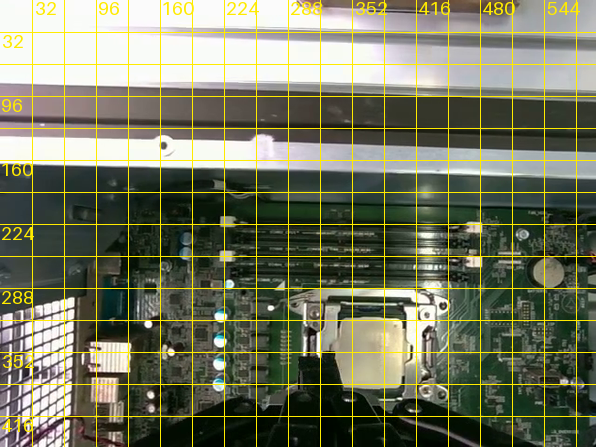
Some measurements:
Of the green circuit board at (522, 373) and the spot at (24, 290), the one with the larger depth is the green circuit board at (522, 373).
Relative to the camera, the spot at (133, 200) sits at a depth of 19 cm.
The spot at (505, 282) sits 24 cm from the camera.
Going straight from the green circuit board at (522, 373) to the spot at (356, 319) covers 11 cm.
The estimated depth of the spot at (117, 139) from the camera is 9 cm.
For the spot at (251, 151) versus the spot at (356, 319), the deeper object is the spot at (356, 319).
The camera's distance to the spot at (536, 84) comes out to 27 cm.
